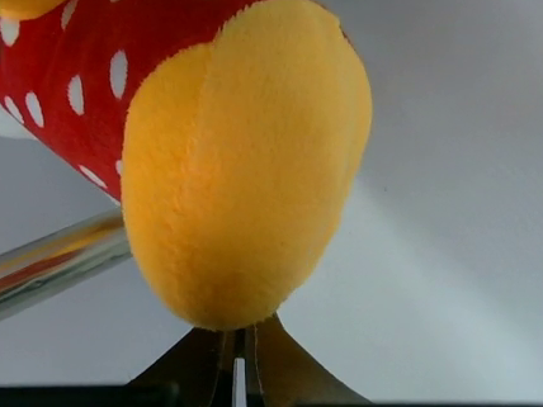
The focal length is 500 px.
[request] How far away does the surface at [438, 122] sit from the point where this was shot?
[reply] I'd estimate 19.9 cm.
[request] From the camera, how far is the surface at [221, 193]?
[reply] 7.4 cm.
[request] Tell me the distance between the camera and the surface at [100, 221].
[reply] It's 21.8 cm away.
